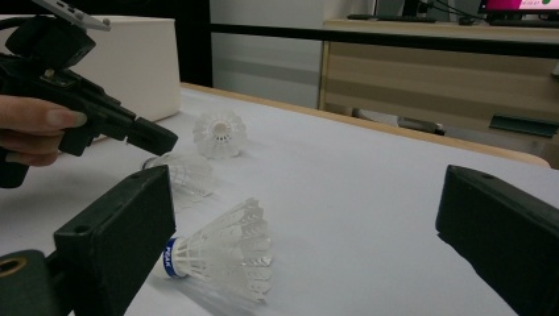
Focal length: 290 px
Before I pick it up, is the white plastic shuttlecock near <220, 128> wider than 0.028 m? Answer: Yes
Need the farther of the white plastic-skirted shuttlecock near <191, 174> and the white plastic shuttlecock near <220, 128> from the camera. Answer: The white plastic shuttlecock
